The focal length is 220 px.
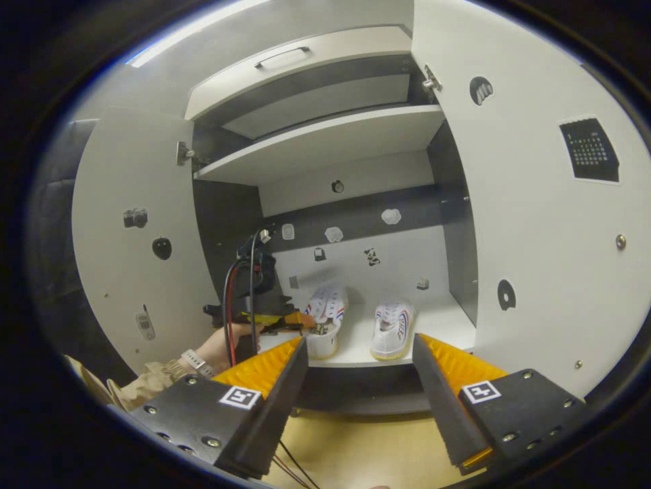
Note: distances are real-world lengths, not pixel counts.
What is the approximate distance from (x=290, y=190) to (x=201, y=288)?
377 mm

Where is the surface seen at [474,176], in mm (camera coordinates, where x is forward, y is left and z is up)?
(203, -174, 96)

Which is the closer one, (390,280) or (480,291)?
(480,291)

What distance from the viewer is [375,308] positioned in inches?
20.75

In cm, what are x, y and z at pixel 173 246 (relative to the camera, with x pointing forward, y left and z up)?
(29.5, 25.4, -0.1)

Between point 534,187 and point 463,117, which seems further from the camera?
point 463,117

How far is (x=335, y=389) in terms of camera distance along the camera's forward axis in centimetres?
47.1

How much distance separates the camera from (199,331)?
0.987 feet

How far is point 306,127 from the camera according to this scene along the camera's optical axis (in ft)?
0.988

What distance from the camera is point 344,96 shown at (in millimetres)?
404

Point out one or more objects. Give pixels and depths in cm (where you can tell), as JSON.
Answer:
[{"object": "shoe cabinet", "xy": [328, 139], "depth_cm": 34.4}, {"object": "tan sleeve", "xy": [148, 380]}]

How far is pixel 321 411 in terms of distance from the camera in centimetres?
39.9

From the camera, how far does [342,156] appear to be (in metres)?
0.465

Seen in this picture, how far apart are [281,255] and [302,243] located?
8.0 centimetres

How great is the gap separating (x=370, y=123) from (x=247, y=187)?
386 millimetres

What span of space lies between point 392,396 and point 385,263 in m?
0.406

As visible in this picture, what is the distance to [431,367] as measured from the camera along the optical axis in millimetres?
89

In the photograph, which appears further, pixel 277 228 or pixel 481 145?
pixel 277 228
